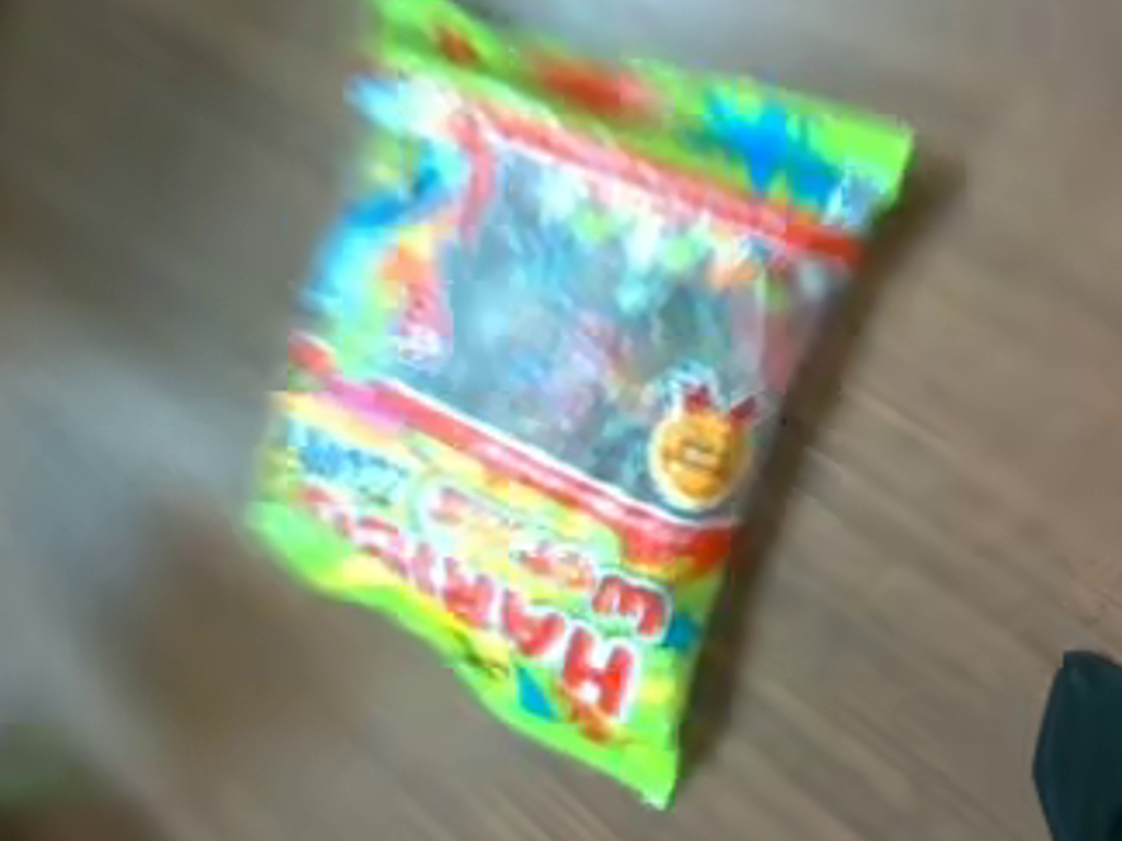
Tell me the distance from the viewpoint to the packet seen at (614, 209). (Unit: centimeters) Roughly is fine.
~26 cm
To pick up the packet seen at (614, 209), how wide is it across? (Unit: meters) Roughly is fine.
~0.13 m
